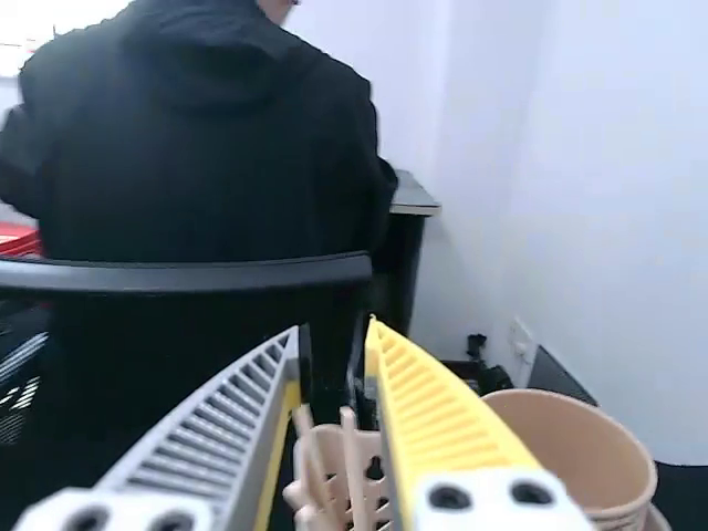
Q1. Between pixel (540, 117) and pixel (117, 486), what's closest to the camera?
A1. pixel (117, 486)

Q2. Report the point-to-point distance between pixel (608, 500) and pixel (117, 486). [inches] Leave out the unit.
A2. 9.2

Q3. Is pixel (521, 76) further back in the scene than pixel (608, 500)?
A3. Yes.

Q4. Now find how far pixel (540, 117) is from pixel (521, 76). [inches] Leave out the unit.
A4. 5.1

